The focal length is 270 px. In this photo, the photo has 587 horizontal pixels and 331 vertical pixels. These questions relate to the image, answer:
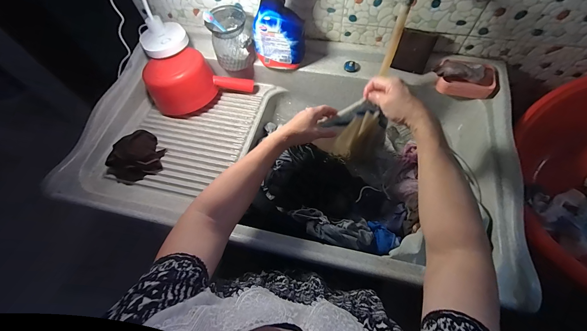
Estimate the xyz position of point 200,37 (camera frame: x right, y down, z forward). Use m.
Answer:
(-0.282, -0.387, 0.802)

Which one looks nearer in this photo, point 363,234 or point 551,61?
point 363,234

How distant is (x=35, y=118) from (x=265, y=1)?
61.0cm

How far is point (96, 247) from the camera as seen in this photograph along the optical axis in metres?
0.88

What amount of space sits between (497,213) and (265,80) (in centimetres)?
65.8

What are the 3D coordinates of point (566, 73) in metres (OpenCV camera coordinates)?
(0.680, -0.229, 0.660)

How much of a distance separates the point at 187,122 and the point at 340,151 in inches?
16.84

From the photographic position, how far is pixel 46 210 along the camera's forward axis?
703mm

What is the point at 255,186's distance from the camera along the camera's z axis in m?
0.47

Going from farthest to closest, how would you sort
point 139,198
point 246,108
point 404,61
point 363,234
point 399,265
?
point 246,108
point 404,61
point 139,198
point 363,234
point 399,265

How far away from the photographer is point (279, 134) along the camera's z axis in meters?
0.50

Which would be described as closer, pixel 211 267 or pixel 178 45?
pixel 211 267

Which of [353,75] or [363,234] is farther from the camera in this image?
[353,75]

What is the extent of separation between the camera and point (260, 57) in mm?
713

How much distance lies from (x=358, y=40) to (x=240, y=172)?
508mm

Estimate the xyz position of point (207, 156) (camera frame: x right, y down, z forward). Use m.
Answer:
(-0.217, -0.023, 0.672)

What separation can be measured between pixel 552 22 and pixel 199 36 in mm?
874

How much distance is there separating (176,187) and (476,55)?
2.665 ft

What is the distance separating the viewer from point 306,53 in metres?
0.73

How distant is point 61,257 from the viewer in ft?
2.67

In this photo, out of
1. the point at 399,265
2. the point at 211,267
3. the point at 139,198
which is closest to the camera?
the point at 211,267

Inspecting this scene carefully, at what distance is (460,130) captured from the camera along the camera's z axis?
719 millimetres

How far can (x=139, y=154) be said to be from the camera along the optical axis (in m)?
0.62
